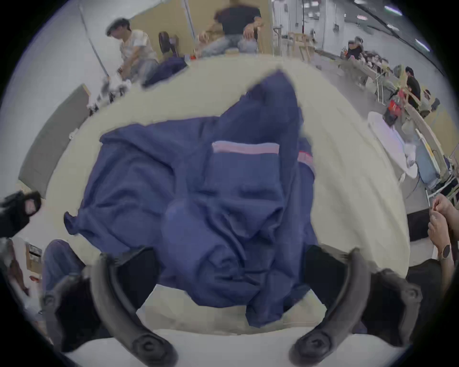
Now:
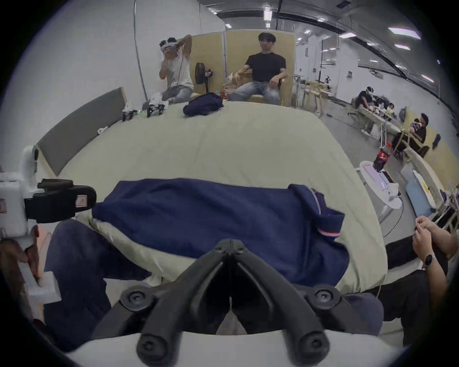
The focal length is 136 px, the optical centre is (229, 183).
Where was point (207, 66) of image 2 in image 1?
[171, 33]
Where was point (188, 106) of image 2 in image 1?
[148, 75]
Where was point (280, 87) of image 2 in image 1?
[257, 37]
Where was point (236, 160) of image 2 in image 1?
hidden
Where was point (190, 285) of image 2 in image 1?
on the gripper
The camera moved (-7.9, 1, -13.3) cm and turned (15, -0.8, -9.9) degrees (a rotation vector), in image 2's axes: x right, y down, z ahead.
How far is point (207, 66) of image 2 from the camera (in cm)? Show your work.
Same point in image 1: (171, 33)
Lens distortion: too large to triangulate
Depth by eye ~ 151.0 cm
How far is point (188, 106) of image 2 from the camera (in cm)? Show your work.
Same point in image 1: (148, 75)
Lens distortion: too large to triangulate
Depth by eye ~ 76.2 cm
